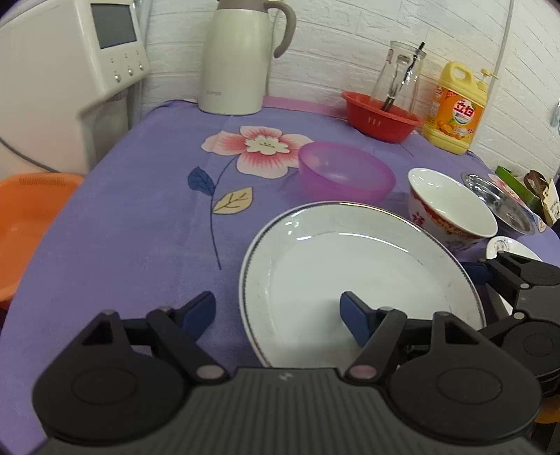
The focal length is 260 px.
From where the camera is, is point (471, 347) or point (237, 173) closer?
point (471, 347)

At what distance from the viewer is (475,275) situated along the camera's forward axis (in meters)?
0.169

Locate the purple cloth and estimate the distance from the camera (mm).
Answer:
(139,224), 193 mm

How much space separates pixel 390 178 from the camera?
245 millimetres

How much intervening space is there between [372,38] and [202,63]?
0.387 meters

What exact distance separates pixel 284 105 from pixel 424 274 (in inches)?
18.48

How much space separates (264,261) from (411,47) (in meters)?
0.466

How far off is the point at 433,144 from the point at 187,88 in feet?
1.987

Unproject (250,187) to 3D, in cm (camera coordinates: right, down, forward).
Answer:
(-3.8, -4.6, 25.9)

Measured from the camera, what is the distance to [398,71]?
396 millimetres

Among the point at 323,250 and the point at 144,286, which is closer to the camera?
the point at 144,286

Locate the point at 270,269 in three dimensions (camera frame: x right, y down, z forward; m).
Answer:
(-0.011, 0.023, 0.164)

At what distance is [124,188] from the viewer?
225mm

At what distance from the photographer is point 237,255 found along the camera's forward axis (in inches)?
7.47

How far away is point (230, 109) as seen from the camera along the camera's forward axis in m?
0.427

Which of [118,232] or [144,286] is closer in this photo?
[144,286]

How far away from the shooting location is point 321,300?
160 mm

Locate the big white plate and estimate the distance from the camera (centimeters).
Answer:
(354, 280), 17.6 centimeters

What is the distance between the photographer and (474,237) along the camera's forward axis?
19.0 cm
